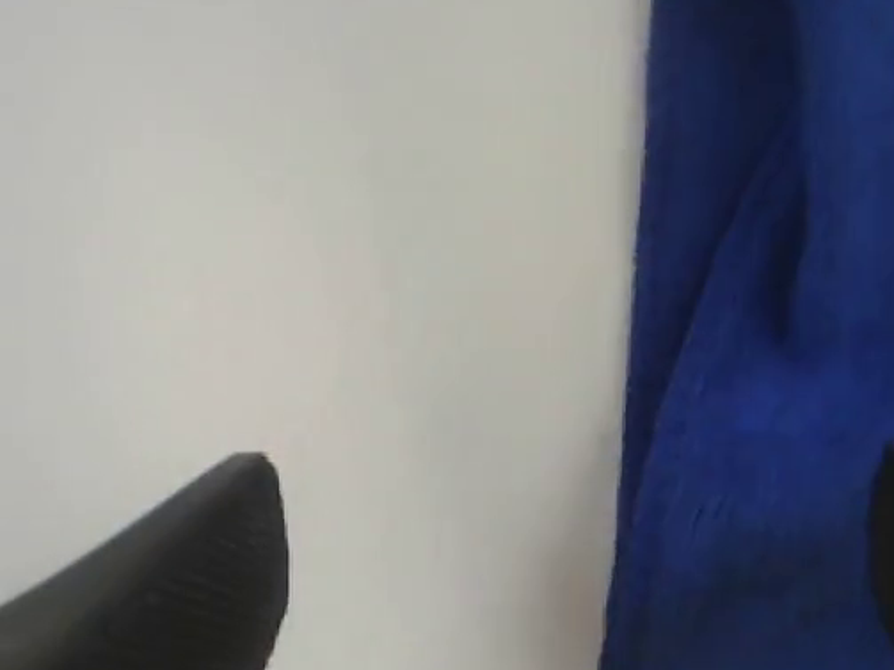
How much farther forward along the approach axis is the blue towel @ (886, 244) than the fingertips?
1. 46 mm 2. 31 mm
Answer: 1
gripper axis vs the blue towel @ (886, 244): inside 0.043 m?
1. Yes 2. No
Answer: 2
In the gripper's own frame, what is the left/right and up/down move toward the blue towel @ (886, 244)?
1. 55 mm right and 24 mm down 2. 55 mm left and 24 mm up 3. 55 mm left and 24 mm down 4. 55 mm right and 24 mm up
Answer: 4
